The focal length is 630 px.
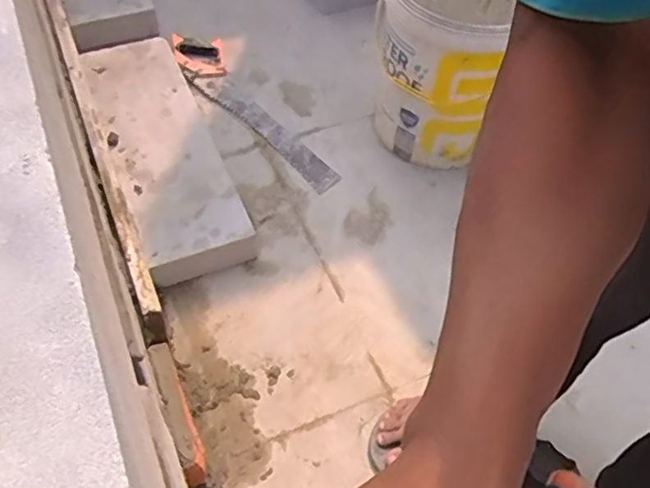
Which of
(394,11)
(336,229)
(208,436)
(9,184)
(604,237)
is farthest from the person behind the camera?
(336,229)

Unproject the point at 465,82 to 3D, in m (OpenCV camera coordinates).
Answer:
(0.244, -0.279, 1.086)

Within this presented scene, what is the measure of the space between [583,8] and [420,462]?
202 mm

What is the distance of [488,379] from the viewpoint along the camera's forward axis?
233mm

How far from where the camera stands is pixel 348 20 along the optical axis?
4.945ft

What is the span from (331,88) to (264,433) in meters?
0.81

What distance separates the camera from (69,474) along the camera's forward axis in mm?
257

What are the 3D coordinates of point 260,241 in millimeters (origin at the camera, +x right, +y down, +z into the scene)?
(-119, -5, 1155)

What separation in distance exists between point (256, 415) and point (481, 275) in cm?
79.6

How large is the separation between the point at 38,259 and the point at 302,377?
0.76 m

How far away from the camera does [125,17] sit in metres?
1.47

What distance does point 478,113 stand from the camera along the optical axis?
44.55 inches

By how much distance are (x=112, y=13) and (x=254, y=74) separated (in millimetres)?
357

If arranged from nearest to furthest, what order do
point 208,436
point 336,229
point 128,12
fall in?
point 208,436, point 336,229, point 128,12

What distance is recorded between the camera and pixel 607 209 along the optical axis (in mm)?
277

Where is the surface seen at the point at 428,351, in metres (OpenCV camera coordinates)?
(0.177, 0.182, 1.069)

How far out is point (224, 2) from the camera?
1.60 metres

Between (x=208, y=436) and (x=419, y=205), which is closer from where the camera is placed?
(x=208, y=436)

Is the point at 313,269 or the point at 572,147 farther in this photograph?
the point at 313,269

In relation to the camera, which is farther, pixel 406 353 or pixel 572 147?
pixel 406 353

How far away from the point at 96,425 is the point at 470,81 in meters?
0.95

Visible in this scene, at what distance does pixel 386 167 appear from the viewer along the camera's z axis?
4.317ft

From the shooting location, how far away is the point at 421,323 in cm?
109.3
